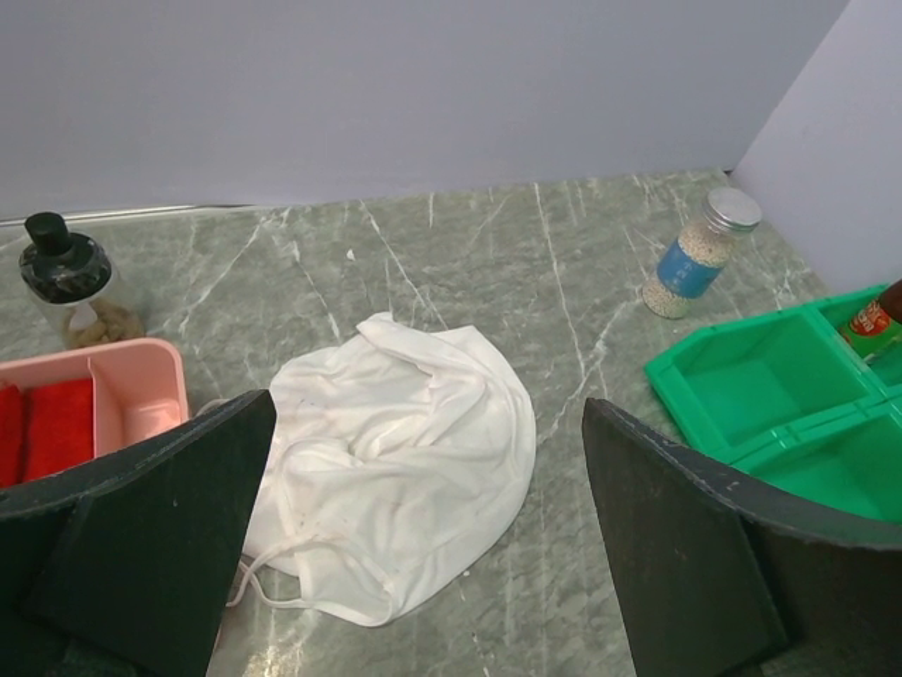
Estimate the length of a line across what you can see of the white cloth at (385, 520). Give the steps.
Actual size ~ 25.4 cm
Edge pixels: (369, 624), (417, 332)
Size in pixels = sqrt((417 - 369)**2 + (624 - 332)**2) = 296 px
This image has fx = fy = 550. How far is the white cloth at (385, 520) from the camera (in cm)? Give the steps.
Distance from the camera = focal length * actual size / size in pixels = 550 * 25.4 / 296 = 47.2 cm
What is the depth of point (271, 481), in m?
0.43
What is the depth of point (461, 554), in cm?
44.0
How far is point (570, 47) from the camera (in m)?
0.61
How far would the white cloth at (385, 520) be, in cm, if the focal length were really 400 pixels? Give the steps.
Distance from the camera = focal length * actual size / size in pixels = 400 * 25.4 / 296 = 34.3 cm
